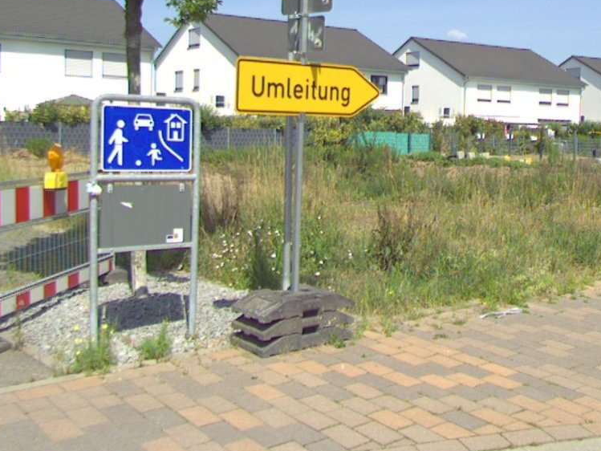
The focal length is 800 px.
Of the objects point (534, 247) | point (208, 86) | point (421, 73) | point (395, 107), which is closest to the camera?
point (534, 247)

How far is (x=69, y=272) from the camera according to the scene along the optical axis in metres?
6.81

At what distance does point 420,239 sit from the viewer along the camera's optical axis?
7.95 m

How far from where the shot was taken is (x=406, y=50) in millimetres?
66229

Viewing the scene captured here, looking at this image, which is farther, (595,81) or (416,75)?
(595,81)

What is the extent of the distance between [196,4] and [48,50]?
40.3 metres

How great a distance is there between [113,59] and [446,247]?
40.7 meters

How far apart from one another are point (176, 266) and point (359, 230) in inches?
74.8

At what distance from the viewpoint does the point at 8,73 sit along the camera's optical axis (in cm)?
4213

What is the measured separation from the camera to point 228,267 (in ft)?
25.9

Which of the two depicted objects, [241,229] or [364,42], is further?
[364,42]

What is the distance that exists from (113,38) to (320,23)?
20.1m

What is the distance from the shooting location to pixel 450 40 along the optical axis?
6629 centimetres

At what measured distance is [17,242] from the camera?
10215mm

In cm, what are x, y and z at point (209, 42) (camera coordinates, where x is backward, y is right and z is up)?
(-5293, -605, 1175)

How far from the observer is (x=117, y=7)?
49775mm

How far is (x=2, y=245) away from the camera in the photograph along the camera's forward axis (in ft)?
32.7

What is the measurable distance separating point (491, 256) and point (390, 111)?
4046 centimetres

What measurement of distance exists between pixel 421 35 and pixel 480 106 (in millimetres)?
8421

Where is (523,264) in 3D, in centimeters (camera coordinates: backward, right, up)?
(-733, 207, -35)

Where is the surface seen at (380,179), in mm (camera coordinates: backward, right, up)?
(-33956, 3496, 1903)

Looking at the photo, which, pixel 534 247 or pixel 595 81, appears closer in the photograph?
pixel 534 247

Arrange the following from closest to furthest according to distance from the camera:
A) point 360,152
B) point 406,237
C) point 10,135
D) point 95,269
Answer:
point 95,269
point 406,237
point 10,135
point 360,152
